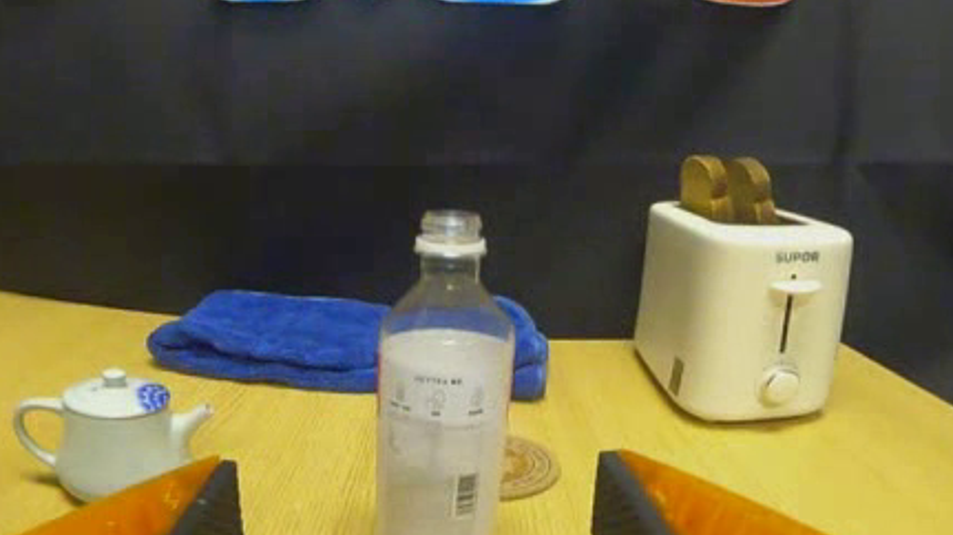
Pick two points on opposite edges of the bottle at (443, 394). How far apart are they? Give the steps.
Actual size ~ 5.4 cm
Opposite edges: (378, 386), (510, 404)
Size in the image = sqrt((510 - 378)**2 + (404 - 386)**2) = 133 px
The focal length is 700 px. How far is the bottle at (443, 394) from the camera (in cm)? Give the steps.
Depth = focal length * actual size / size in the image = 700 * 5.4 / 133 = 28.4 cm
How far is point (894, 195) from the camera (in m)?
0.63
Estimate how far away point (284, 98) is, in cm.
65.8
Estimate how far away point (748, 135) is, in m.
0.66
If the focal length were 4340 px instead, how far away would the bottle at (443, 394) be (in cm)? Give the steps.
Depth = focal length * actual size / size in the image = 4340 * 5.4 / 133 = 176.2 cm
